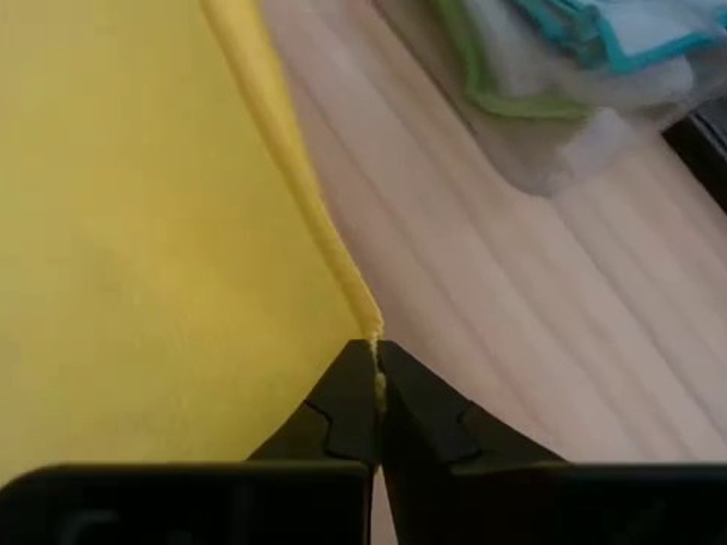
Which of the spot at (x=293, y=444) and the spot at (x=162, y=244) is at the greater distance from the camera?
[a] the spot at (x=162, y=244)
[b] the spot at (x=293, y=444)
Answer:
[a] the spot at (x=162, y=244)
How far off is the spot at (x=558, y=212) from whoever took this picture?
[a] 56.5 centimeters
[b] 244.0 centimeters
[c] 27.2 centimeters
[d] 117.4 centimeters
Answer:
[c] 27.2 centimeters
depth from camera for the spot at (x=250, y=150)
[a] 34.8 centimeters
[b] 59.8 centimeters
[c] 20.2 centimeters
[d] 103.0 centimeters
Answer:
[c] 20.2 centimeters
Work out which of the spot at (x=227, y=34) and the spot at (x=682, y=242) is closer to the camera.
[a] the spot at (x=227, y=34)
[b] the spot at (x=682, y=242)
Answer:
[a] the spot at (x=227, y=34)
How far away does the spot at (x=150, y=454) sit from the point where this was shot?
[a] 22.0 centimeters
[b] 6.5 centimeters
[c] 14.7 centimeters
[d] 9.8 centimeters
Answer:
[c] 14.7 centimeters
